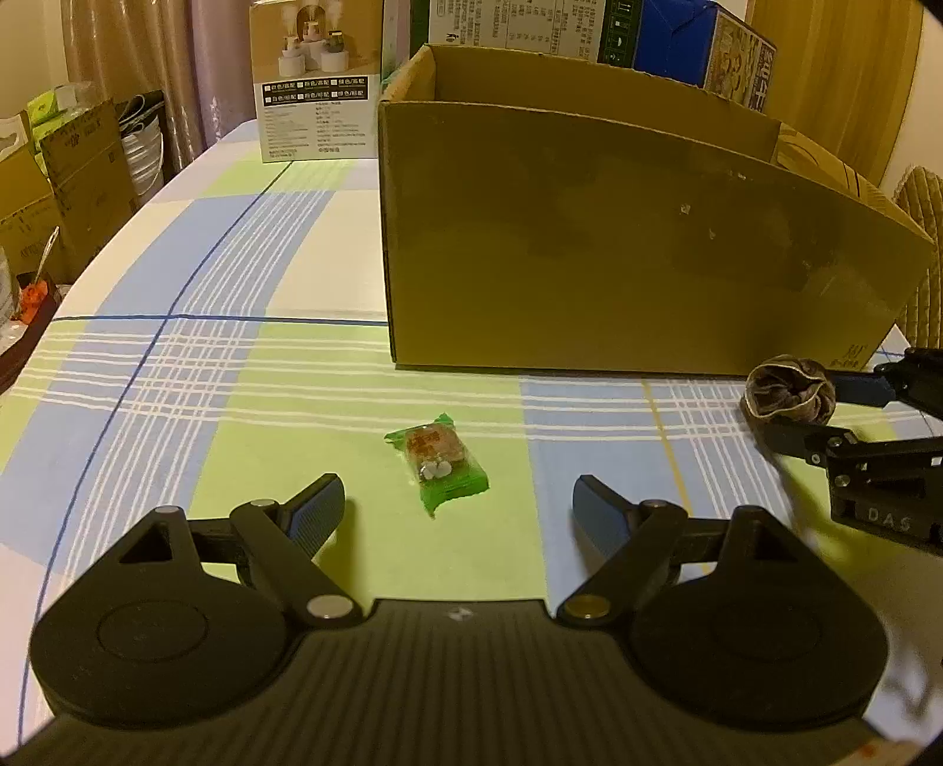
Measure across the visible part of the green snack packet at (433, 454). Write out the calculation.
Physical size ≈ 3.3 cm
Opposite edges: (417, 426), (459, 497)
Size in the image = √((459 - 417)² + (497 - 426)²) = 82 px
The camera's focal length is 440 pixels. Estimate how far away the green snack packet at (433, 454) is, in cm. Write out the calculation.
Distance = focal length × physical size / size in the image = 440 × 3.3 / 82 = 17.7 cm
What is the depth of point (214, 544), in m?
0.085
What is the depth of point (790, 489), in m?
0.177
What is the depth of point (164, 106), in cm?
98.3
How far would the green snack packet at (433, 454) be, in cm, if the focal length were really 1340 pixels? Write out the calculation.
Distance = focal length × physical size / size in the image = 1340 × 3.3 / 82 = 53.9 cm
